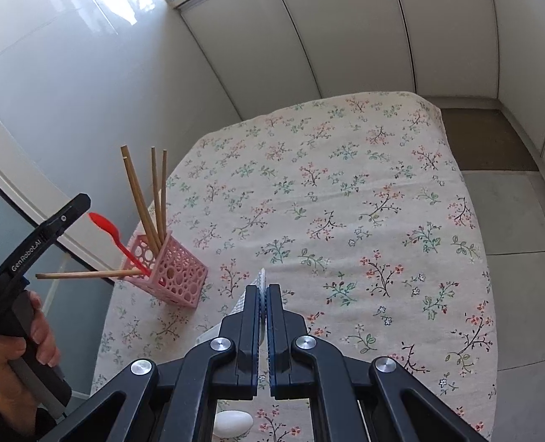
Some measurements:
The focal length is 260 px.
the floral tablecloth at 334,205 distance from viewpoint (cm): 37.3
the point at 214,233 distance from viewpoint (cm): 43.1
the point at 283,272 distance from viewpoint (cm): 33.1
